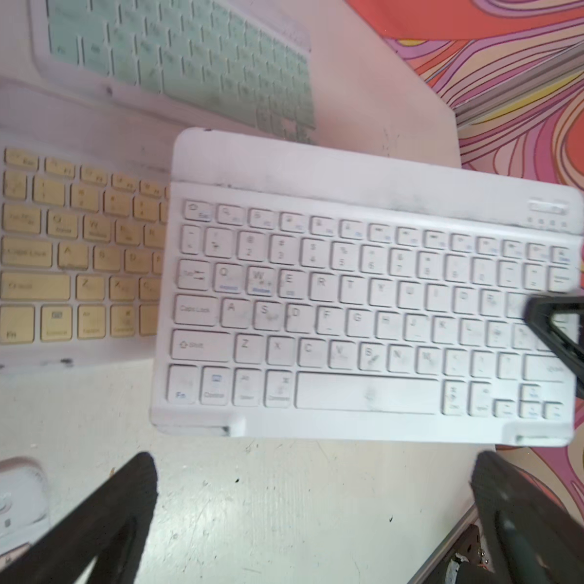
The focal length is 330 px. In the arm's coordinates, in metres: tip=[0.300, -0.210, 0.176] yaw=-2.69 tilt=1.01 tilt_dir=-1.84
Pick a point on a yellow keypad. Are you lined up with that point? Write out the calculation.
Yellow keypad: pixel (83, 217)
Spot straight below the gripper: (176, 431)
Offset right in the image ≈ -0.038 m
Offset up in the image ≈ 0.110 m
Image right, in the arm's axes = (cos(yaw), sin(yaw)) = (cos(-2.69), sin(-2.69)) = (-0.900, -0.436)
Image up, in the arm's axes = (-sin(yaw), cos(yaw)) = (0.436, -0.900)
Move = offset right × image right + offset up × image up = -0.038 × (-0.900, -0.436) + 0.110 × (0.436, -0.900) = (0.082, -0.082) m
Goal = tip + move = (0.300, -0.210) + (0.082, -0.082) = (0.382, -0.292) m
Length of the move = √(0.082² + (-0.082)²) = 0.116 m
Lined up (within 0.02 m)? 0.116 ≥ 0.02, so no
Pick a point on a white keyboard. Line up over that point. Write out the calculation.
White keyboard: pixel (343, 317)
Spot straight below the gripper: (176, 431)
Offset right in the image ≈ 0.063 m
Offset up in the image ≈ 0.052 m
Image right, in the arm's axes = (cos(yaw), sin(yaw)) = (cos(-2.69), sin(-2.69)) = (-0.900, -0.436)
Image up, in the arm's axes = (-sin(yaw), cos(yaw)) = (0.436, -0.900)
Move = offset right × image right + offset up × image up = 0.063 × (-0.900, -0.436) + 0.052 × (0.436, -0.900) = (-0.034, -0.074) m
Goal = tip + move = (0.300, -0.210) + (-0.034, -0.074) = (0.266, -0.284) m
Length of the move = √((-0.034)² + (-0.074)²) = 0.081 m
Lined up to begin with (within 0.02 m)? 0.081 ≥ 0.02, so no
